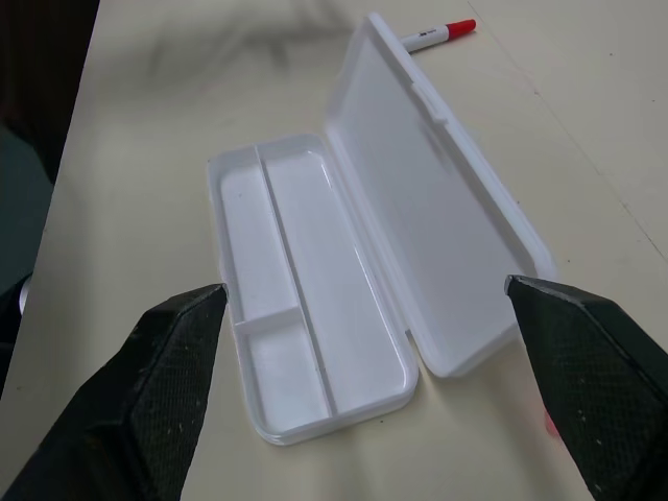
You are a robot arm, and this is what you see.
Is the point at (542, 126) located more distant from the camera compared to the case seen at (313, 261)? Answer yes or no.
Yes
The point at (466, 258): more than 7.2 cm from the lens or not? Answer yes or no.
Yes
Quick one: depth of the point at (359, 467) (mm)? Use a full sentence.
The point at (359, 467) sits 192 mm from the camera.
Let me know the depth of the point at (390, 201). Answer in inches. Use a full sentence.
Along the camera's viewing axis, the point at (390, 201) is 8.9 in out.
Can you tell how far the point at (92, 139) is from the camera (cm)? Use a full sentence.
From where the picture was taken, the point at (92, 139) is about 31.8 cm away.
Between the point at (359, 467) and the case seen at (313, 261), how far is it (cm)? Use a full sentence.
The Euclidean distance from the case seen at (313, 261) to the point at (359, 467) measures 11.2 cm.
